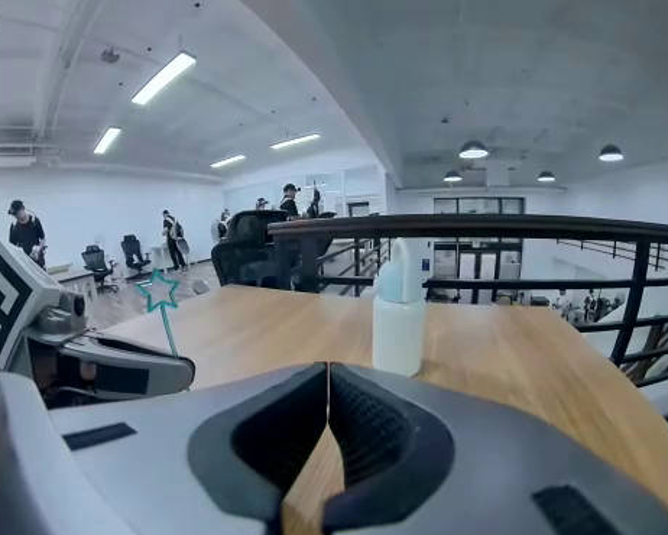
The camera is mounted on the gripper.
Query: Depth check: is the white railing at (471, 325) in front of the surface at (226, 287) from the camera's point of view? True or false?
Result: I can't see the white railing here.
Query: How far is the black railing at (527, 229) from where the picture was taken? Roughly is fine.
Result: The black railing at (527, 229) sits about 555 mm away.
